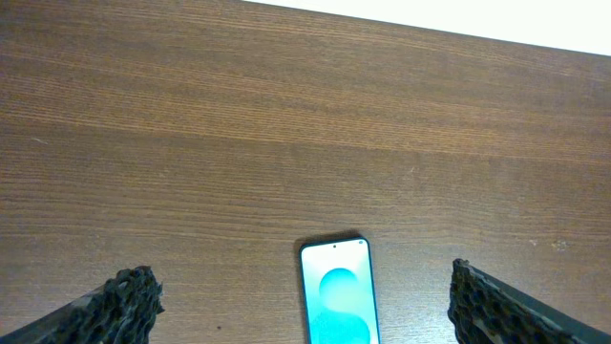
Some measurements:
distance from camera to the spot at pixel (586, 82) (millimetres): 408
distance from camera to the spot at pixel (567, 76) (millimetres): 403
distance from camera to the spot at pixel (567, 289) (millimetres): 385
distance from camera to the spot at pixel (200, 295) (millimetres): 309
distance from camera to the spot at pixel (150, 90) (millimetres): 311
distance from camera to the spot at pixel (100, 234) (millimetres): 296
